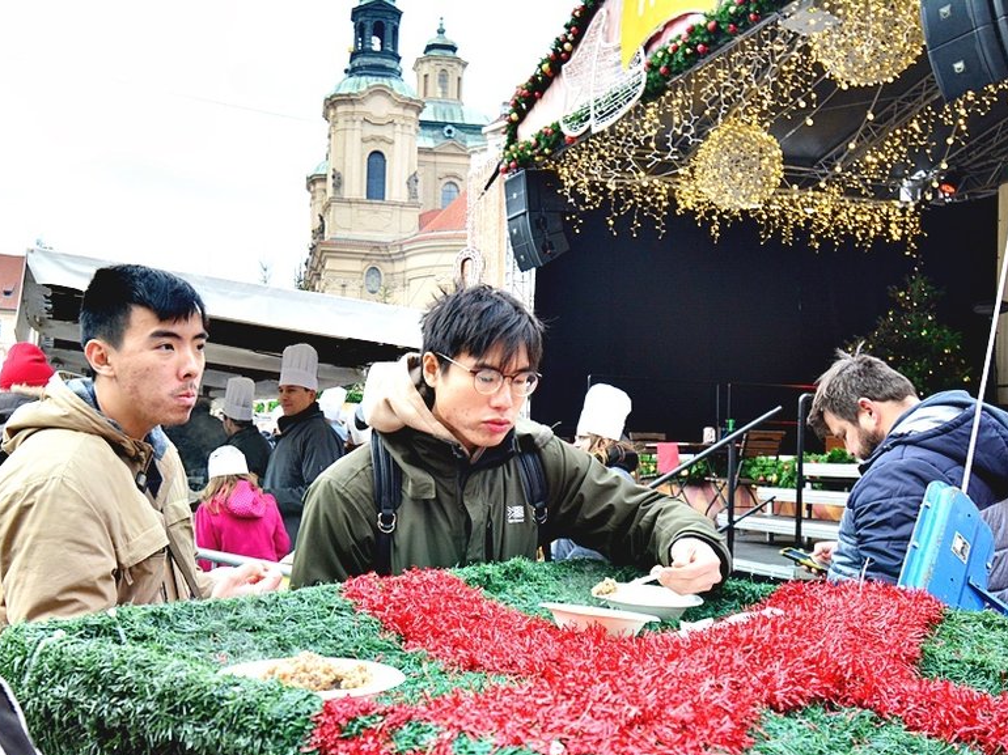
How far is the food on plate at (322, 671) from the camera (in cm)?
125.8
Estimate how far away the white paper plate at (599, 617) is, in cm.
160.8
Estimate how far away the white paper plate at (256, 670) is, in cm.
128.8
